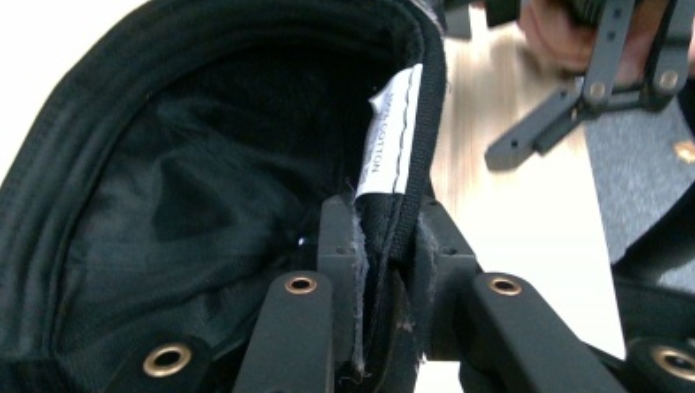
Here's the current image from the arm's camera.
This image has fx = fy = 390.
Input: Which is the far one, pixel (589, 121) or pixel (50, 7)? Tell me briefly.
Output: Pixel (50, 7) is the farther one.
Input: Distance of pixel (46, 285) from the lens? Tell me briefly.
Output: Around 6.6 inches.
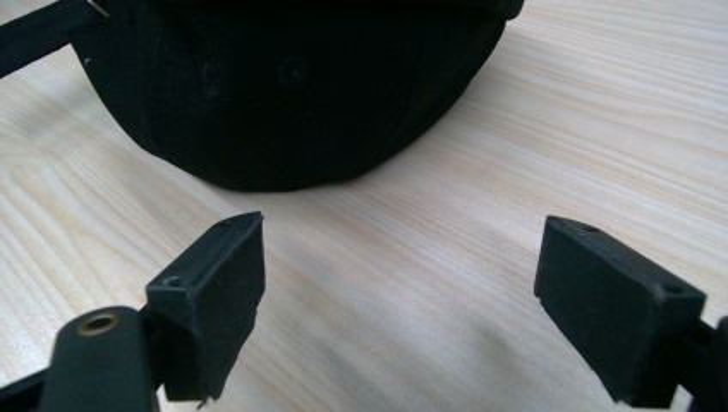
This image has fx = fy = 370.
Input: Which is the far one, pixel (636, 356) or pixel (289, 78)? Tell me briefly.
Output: Pixel (289, 78) is the farther one.
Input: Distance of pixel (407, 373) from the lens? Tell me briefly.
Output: Around 4.3 inches.
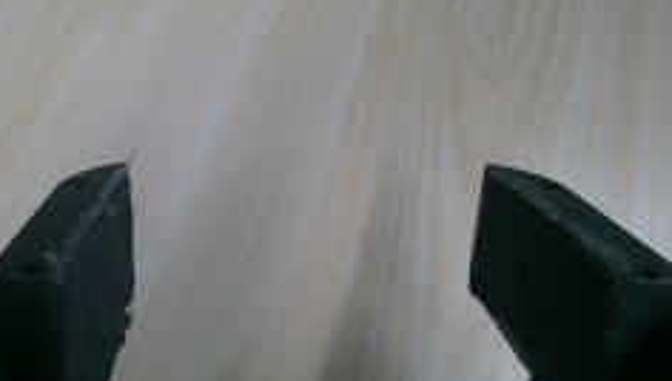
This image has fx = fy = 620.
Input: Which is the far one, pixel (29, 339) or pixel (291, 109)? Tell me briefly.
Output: Pixel (291, 109) is the farther one.
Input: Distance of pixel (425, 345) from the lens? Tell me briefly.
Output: Around 5.5 inches.
